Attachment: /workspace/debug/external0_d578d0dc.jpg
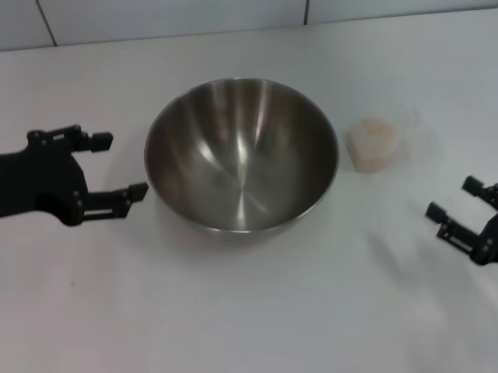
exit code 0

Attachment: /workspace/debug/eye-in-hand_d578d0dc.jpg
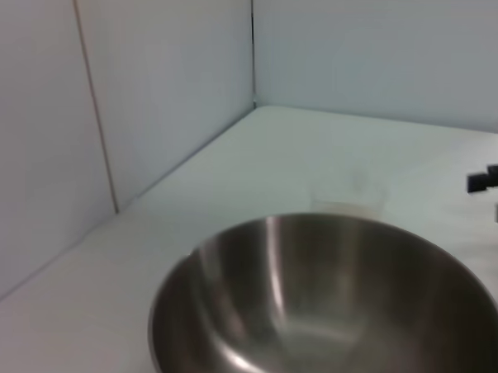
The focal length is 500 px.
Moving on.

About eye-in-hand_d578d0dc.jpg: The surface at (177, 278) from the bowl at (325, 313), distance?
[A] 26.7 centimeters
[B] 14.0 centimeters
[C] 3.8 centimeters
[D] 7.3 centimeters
B
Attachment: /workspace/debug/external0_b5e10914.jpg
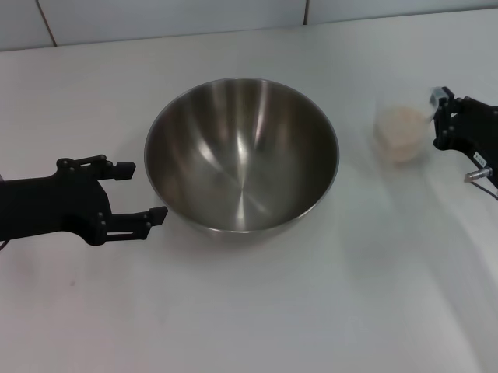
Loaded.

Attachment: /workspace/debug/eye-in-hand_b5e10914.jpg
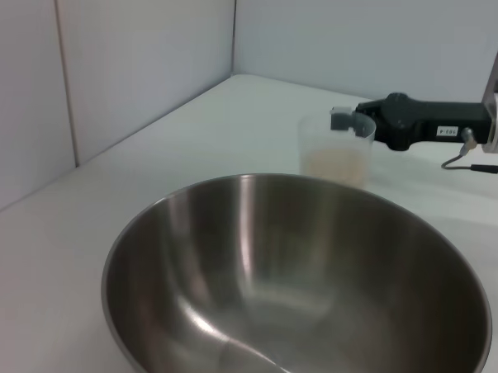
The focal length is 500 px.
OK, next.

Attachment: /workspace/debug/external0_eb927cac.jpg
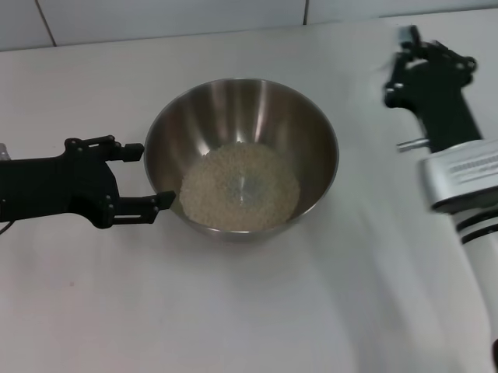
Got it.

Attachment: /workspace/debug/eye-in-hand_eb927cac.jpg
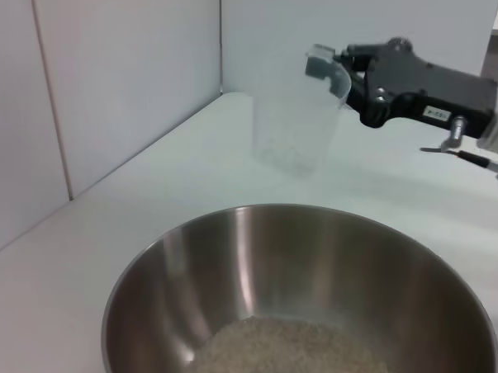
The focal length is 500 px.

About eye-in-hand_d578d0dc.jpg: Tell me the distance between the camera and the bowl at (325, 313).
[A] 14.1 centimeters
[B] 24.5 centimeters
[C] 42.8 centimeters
C
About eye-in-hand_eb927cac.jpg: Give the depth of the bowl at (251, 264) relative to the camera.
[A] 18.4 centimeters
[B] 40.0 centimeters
B
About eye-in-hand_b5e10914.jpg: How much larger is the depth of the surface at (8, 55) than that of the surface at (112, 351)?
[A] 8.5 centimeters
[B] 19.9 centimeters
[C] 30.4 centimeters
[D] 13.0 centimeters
A
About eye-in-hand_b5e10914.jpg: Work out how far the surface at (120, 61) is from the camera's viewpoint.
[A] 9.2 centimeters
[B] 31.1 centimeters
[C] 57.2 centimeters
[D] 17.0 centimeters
C
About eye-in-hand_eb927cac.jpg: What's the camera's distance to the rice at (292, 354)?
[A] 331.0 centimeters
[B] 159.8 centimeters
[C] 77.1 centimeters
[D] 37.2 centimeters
D
